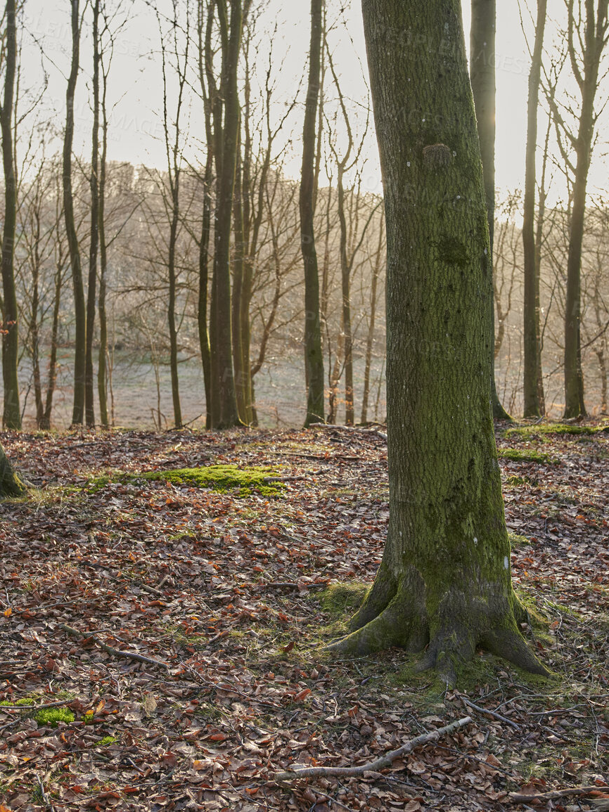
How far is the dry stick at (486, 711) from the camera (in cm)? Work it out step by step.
Edges: (459, 699), (521, 728)
Real span ≈ 36.4 cm
Span in pixels = sqrt((521 - 459)^2 + (728 - 699)^2) = 68 px
Focal length ≈ 710 px
Distance from the camera = focal length * real span / span in pixels = 710 * 36.4 / 68 = 380.1 cm
